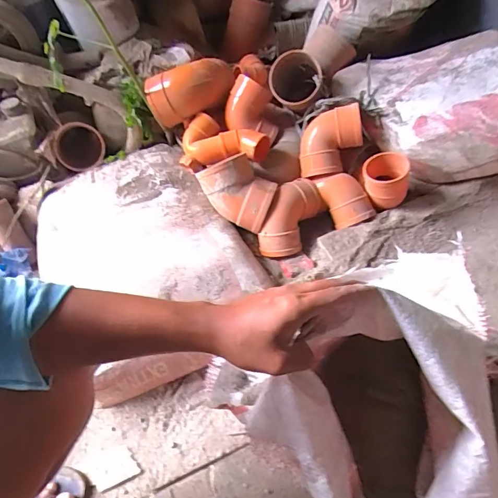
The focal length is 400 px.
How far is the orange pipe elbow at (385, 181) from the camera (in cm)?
85.7
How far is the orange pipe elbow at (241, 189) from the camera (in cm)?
84.5
